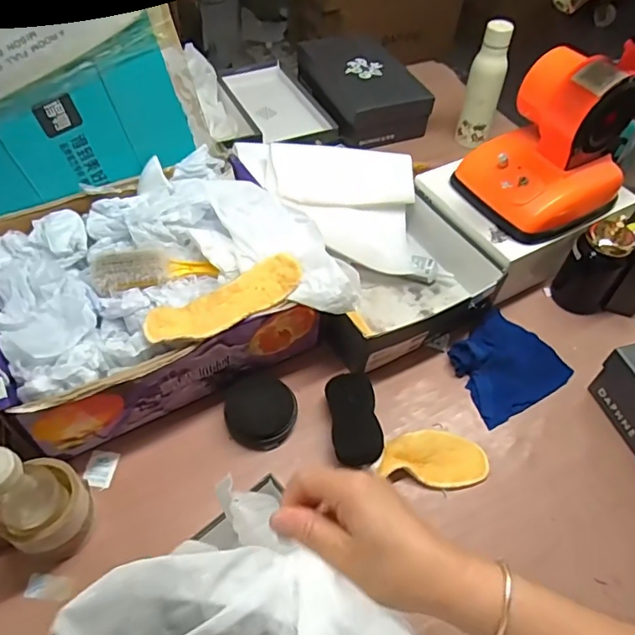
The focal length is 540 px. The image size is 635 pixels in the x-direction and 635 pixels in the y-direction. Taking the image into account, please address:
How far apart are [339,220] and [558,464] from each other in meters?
0.471

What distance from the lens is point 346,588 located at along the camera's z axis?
0.321 metres

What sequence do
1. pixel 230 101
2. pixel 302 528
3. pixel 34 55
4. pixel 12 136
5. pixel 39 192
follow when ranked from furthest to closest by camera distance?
pixel 230 101
pixel 39 192
pixel 12 136
pixel 34 55
pixel 302 528

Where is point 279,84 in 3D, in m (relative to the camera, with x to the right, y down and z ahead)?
(-0.087, -0.534, 1.235)

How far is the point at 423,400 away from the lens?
0.763 m

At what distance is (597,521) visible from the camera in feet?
2.121

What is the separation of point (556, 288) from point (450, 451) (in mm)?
371

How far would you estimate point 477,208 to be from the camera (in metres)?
0.823

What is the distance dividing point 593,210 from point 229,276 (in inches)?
22.02

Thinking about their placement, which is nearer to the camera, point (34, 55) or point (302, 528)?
point (302, 528)

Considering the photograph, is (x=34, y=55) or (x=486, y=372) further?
(x=486, y=372)

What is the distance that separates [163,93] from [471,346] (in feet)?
1.820

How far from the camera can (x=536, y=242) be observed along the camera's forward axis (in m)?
0.798

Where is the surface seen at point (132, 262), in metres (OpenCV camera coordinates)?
(-0.234, -0.070, 0.684)

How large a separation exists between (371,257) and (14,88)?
520 millimetres

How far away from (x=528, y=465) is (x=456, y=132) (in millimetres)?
723

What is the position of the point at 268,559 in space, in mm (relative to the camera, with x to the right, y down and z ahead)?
(-31, 149, 334)

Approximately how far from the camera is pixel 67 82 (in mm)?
656

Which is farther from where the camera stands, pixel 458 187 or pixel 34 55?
pixel 458 187

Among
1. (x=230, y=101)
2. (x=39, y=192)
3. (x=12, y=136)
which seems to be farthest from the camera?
(x=230, y=101)

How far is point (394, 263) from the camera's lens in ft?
2.804

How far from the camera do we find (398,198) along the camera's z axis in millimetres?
897

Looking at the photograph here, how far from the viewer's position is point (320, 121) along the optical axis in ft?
3.730
